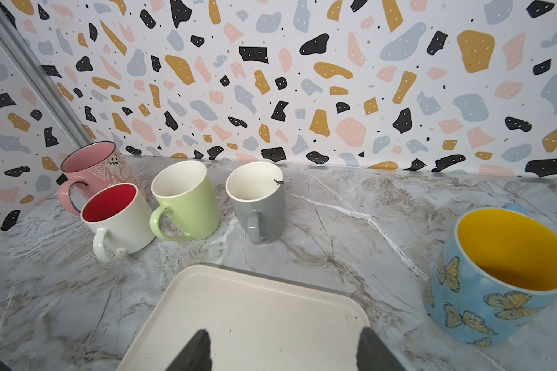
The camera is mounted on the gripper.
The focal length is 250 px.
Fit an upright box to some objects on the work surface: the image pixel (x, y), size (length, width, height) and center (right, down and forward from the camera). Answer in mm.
1. gray and white mug: [255, 190]; [114, 77, 101]; [-20, 43, 362] mm

